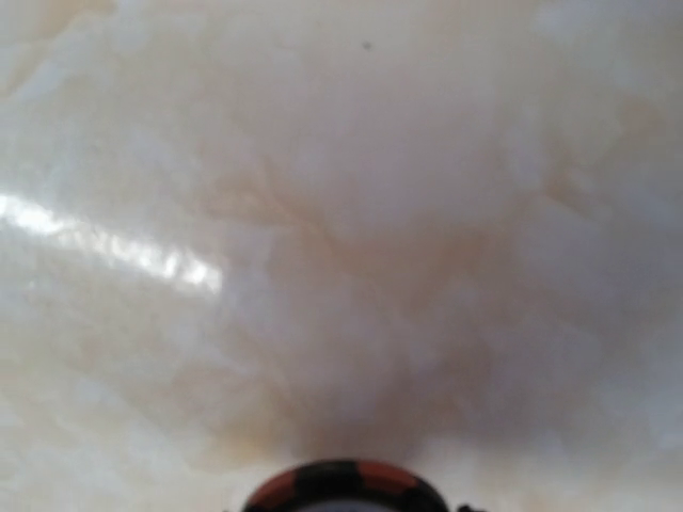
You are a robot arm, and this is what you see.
Ranking the surface at (46,422) and the surface at (394,152) by depth, the farther comes out as the surface at (46,422).
Comparing how far the surface at (289,459) and the surface at (15,83) are from the camera, the farther is the surface at (289,459).
The range from the camera to the surface at (143,208) is 0.10 meters.
The Euclidean distance from the surface at (667,440) to the surface at (394,152) measures 0.10 meters.
In this image, the depth of the surface at (667,440) is roughly 0.12 meters.
The surface at (42,418) appears at a camera distance of 0.11 meters.
